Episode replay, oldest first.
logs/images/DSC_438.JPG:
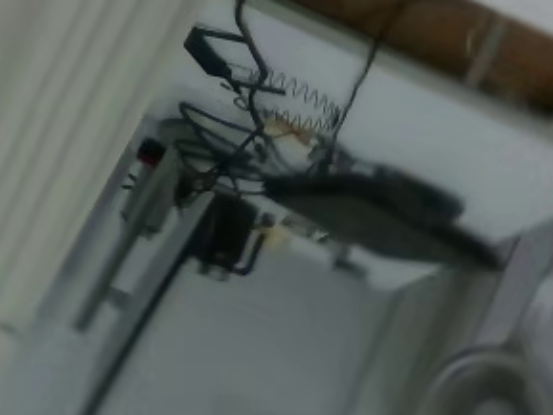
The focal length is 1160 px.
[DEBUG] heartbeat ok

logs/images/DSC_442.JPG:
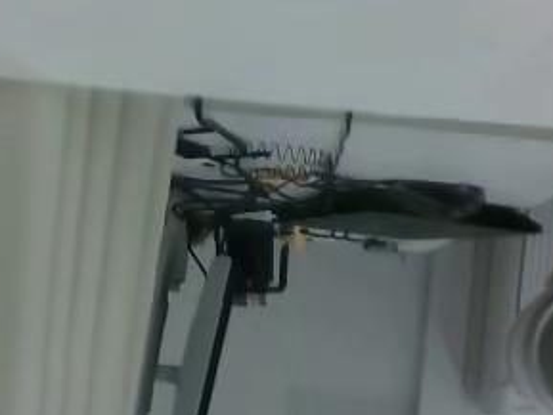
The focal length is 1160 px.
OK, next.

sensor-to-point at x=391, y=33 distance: 0.48 m
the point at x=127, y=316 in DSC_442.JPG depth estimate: 0.70 m
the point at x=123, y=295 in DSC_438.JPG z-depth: 1.67 m
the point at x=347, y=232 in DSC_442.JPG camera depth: 1.73 m
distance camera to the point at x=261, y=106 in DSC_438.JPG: 1.34 m
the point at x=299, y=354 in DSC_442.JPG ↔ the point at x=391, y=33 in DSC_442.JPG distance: 2.01 m
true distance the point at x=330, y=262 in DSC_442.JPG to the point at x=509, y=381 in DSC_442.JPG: 0.43 m
